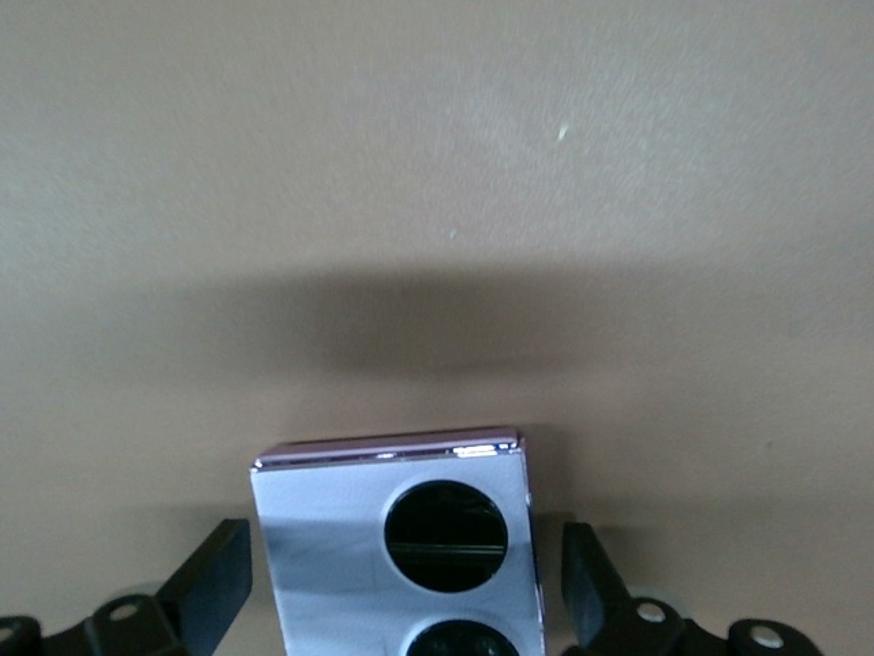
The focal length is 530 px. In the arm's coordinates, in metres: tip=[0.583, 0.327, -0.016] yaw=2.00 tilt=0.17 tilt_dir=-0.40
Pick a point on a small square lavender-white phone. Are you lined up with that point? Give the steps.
Small square lavender-white phone: at (398, 548)
Going straight down, the gripper lands at: (408, 534)
Error right in the image ~ 0.003 m
Error up in the image ~ 0.014 m, after correcting for the viewing angle (in raw pixels, the point is below the landing spot)
Image right, in the arm's axes = (cos(yaw), sin(yaw)) = (cos(2.00), sin(2.00)) = (-0.416, 0.909)
Image up, in the arm's axes = (-sin(yaw), cos(yaw)) = (-0.909, -0.416)
Move = error right * image right + error up * image up = 0.003 * (-0.416, 0.909) + 0.014 * (-0.909, -0.416) = (-0.014, -0.003) m
Target = tip + move = (0.583, 0.327) + (-0.014, -0.003) = (0.569, 0.324) m
Length of the move = sqrt((-0.014)**2 + (-0.003)**2) = 0.014 m
Lined up (within 0.02 m)? 0.014 < 0.02, so yes
